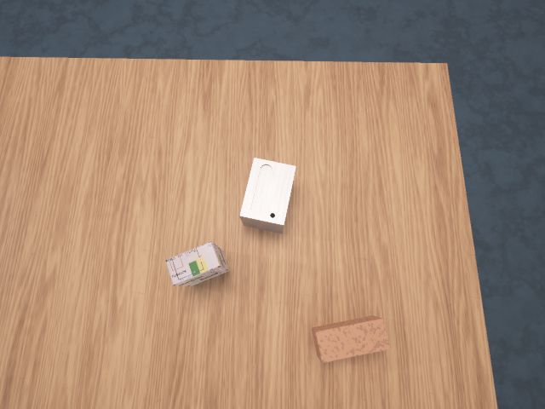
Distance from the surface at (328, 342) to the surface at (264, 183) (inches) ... 7.6
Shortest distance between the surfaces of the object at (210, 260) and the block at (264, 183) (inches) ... 1.6
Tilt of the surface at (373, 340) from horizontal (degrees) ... 0
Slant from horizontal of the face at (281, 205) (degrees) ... 0
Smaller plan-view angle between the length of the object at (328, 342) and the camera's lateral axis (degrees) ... 11
